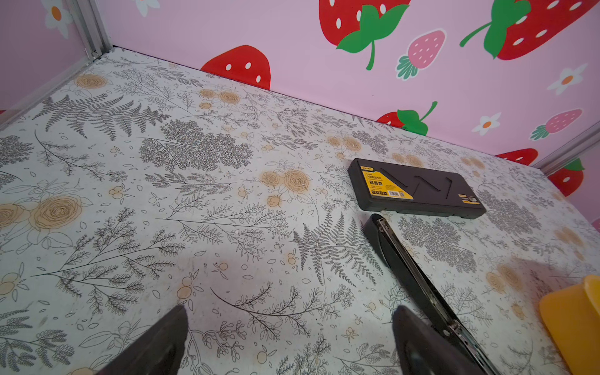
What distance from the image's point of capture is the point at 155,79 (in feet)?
1.273

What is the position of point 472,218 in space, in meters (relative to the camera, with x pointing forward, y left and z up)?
(0.384, -0.333, -0.037)

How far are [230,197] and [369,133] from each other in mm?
348

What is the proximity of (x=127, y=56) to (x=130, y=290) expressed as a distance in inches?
16.88

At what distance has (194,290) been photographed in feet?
0.693

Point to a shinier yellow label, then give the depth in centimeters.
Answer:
[384, 185], 34.1 centimeters

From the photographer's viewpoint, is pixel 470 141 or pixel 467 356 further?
pixel 470 141

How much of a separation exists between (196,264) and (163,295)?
0.038 m

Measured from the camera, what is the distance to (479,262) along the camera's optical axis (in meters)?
0.334

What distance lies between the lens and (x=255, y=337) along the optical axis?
202mm

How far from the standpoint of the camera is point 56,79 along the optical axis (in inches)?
14.26

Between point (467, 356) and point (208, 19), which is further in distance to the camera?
point (208, 19)

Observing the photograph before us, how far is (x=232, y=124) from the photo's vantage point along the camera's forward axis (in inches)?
14.58

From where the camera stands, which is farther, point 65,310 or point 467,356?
point 467,356

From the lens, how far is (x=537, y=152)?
61.6 centimetres

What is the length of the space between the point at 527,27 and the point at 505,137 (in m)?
0.269

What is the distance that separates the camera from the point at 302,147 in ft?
1.257

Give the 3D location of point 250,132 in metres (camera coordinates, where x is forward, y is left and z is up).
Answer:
(0.372, 0.072, 0.106)
